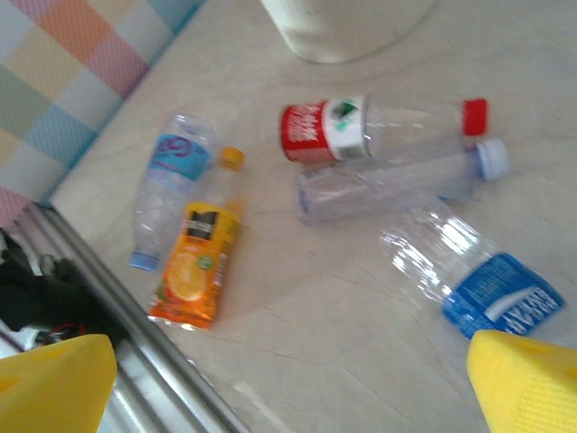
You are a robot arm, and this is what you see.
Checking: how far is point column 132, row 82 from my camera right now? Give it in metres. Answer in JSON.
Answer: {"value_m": 0.717}
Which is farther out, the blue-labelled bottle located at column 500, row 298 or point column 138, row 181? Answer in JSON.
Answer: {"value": "point column 138, row 181"}
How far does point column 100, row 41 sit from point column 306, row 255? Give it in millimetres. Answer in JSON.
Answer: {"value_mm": 588}
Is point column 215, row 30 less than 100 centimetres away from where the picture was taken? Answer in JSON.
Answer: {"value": true}
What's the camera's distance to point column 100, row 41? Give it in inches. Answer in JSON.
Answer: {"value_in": 25.5}
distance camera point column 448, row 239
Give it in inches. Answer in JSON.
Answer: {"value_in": 11.6}
